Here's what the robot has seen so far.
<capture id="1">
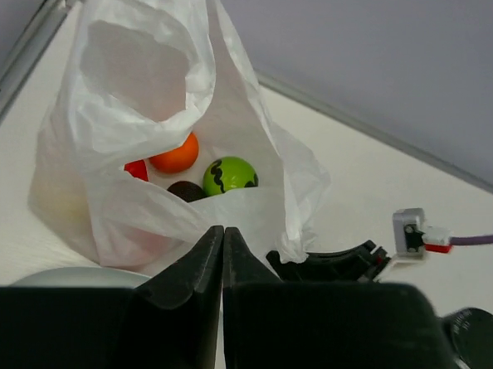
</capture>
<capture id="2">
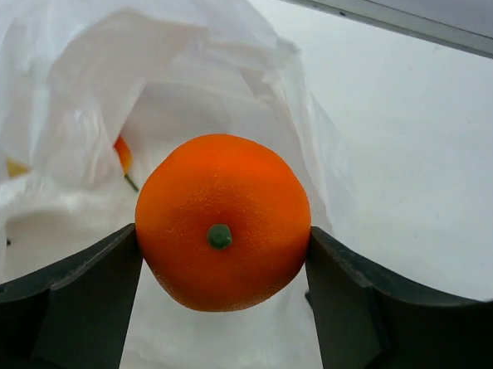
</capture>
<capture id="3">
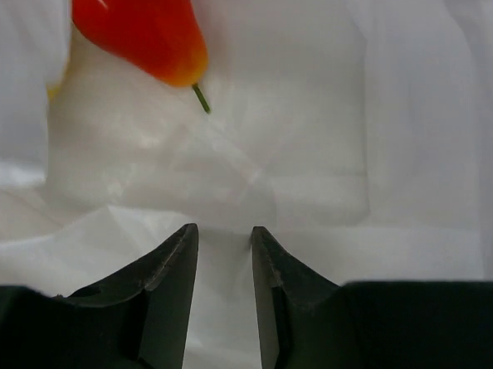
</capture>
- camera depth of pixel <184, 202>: 21.6 centimeters.
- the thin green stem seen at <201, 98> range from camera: 21.3 centimeters.
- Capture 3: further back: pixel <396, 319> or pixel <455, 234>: Pixel <455, 234>.
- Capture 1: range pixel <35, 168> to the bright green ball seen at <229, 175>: 26.8 centimeters.
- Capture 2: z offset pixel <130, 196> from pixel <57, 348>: 22.5 centimeters.
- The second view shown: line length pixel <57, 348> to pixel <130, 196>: 23.5 centimeters.
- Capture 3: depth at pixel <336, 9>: 20.0 centimeters.
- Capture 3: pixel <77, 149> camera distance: 22.1 centimeters.
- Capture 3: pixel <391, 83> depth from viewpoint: 20.6 centimeters.
